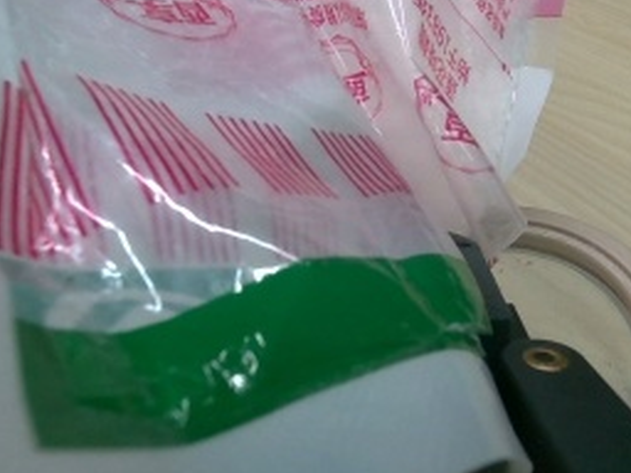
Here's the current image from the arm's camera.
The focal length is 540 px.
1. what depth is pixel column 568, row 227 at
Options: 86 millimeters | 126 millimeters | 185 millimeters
126 millimeters
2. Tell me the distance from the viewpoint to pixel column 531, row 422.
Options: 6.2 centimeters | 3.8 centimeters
6.2 centimeters
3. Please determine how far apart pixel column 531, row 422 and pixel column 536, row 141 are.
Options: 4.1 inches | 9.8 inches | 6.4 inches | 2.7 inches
9.8 inches
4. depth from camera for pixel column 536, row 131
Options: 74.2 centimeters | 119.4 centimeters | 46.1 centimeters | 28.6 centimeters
28.6 centimeters
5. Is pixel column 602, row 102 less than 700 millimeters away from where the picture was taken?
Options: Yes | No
Yes
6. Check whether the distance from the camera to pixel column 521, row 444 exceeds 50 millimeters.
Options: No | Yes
Yes
